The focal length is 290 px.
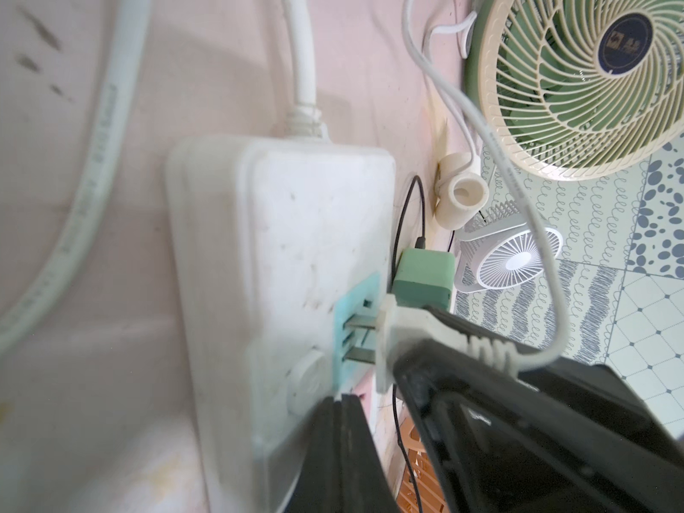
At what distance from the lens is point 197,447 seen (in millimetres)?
86

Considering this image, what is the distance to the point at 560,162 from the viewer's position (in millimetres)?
316

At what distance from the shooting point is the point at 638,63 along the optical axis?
26.6 cm

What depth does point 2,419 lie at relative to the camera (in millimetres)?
49

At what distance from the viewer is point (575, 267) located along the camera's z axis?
54.6cm

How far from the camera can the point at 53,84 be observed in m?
0.045

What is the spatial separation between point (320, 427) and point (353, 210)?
0.188 feet

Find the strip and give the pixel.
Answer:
(281, 248)

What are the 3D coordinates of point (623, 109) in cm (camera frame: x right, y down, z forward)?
(28.2, -13.8, 28.6)

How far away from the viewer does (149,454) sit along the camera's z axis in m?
0.074

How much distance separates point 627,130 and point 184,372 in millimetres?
425

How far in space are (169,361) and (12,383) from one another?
27mm

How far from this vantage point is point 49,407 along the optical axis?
5.4 cm

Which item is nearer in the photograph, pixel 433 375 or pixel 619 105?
pixel 433 375

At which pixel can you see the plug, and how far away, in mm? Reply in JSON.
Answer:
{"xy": [393, 342], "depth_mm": 110}

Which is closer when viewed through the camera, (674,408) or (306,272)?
(306,272)

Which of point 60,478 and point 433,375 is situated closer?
point 60,478

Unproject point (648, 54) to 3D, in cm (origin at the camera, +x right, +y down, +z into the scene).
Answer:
(28.5, -17.5, 26.4)

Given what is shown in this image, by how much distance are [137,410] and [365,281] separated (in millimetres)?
72
